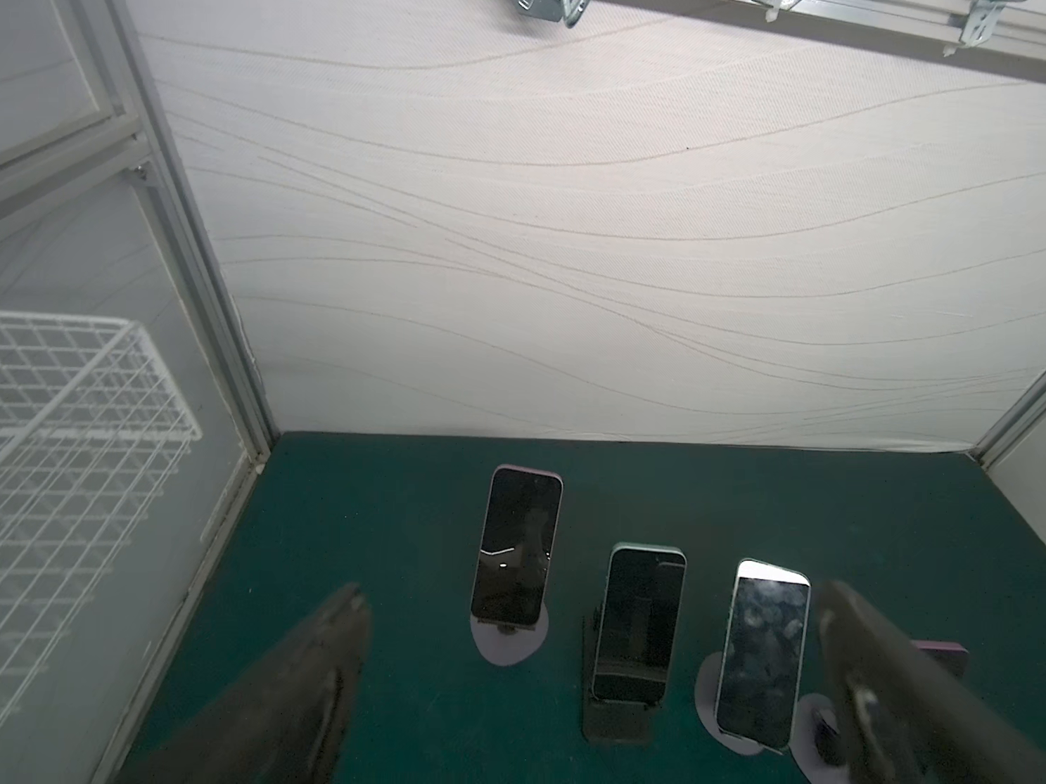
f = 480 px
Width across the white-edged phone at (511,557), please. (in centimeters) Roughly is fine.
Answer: About 7 cm.
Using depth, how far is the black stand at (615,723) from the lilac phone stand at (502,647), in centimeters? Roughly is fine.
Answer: About 13 cm.
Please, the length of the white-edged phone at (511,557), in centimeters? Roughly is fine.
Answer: About 15 cm.
